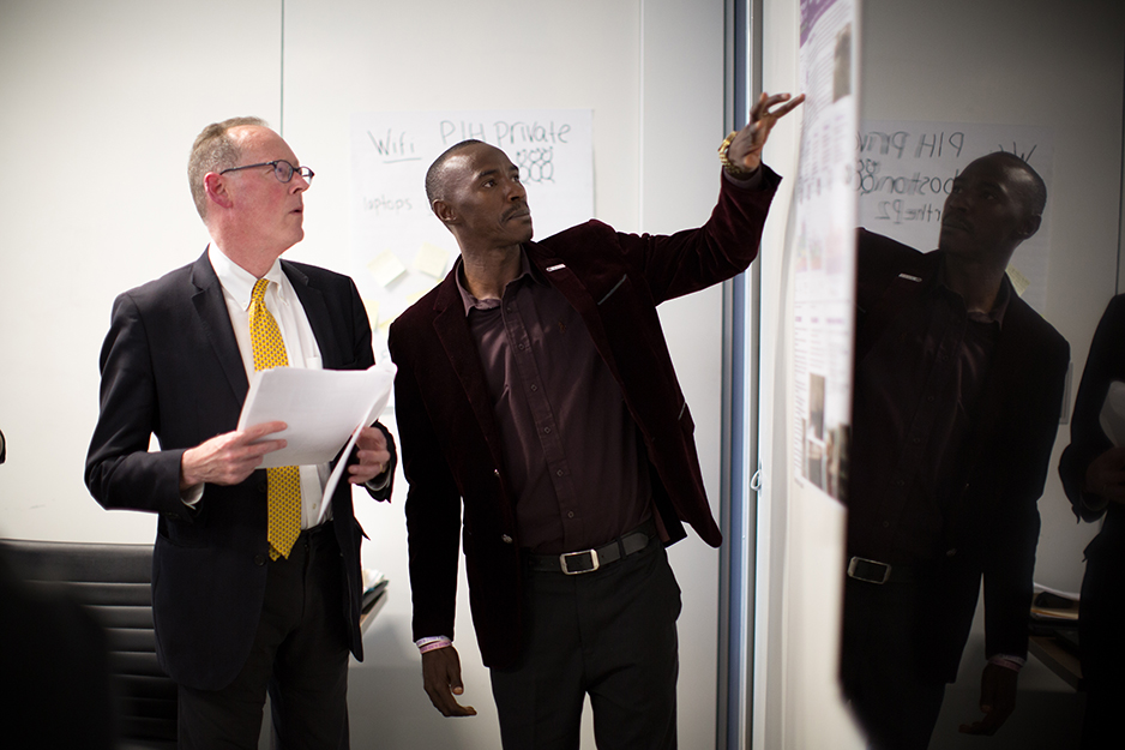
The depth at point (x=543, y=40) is eight feet.
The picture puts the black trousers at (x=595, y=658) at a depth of five feet.
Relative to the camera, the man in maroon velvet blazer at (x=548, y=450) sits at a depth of five feet.
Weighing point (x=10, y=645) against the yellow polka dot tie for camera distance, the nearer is point (x=10, y=645).
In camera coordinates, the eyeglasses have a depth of five feet.
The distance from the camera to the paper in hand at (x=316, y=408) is four feet.
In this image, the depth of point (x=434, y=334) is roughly five feet.
